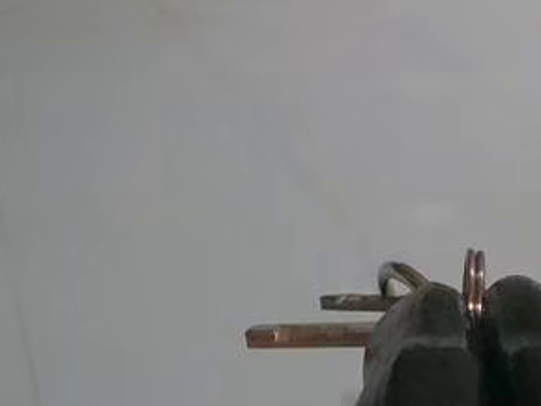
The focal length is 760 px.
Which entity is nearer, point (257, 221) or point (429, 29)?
point (257, 221)

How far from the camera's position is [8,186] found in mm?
298

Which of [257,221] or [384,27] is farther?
[384,27]

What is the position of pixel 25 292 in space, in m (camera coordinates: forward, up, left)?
(0.245, -0.028, 0.073)

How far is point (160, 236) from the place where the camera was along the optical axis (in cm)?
26.7

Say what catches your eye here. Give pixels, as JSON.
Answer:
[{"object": "key ring", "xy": [474, 279]}]

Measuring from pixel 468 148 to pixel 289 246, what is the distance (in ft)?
0.334

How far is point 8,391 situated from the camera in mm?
210

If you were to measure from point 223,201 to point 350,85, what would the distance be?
114 millimetres

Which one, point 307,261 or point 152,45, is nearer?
point 307,261

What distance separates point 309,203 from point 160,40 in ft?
0.565

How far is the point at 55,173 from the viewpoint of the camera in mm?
305

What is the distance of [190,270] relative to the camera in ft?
0.822

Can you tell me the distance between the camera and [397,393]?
66 mm

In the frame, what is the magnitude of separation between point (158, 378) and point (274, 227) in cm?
7.8

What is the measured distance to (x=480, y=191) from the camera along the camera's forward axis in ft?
0.940

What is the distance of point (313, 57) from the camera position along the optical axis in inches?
15.66

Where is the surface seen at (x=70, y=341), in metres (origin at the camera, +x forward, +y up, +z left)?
(0.226, -0.039, 0.056)
